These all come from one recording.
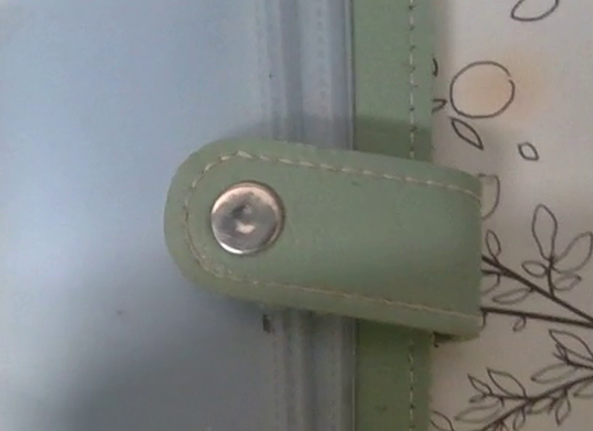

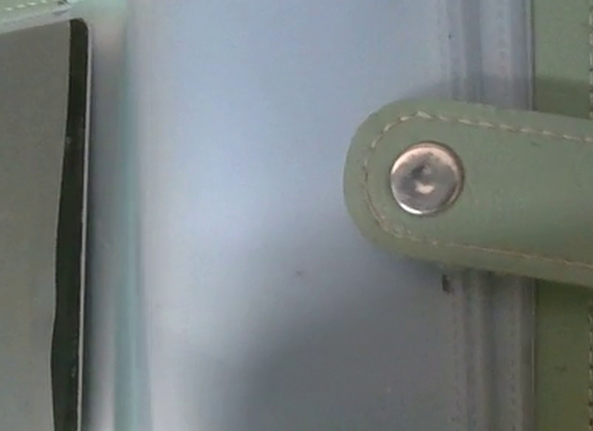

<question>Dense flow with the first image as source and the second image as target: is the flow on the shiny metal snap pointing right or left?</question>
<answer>Right</answer>
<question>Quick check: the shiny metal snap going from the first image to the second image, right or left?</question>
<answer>Right</answer>
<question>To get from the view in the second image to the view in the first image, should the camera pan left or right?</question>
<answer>Right</answer>
